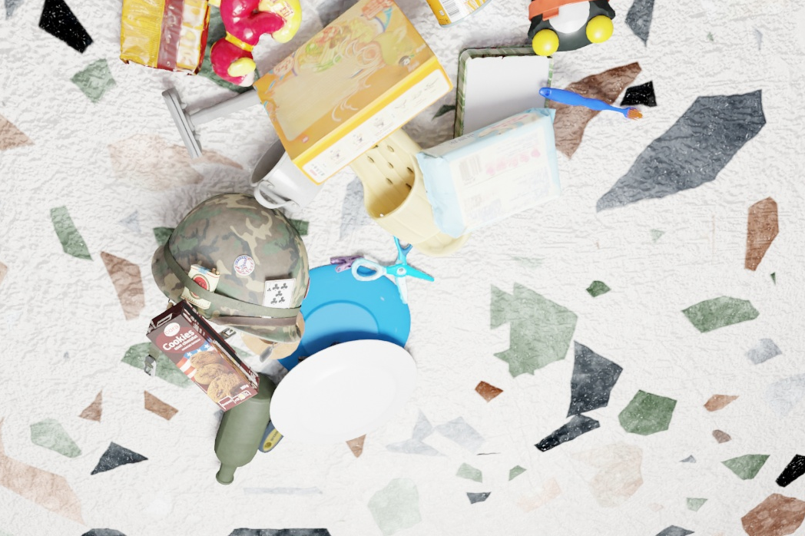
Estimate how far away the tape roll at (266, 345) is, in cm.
104.6
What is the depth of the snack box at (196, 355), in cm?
83.0
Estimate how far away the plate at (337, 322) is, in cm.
107.6
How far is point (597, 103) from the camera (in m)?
0.895
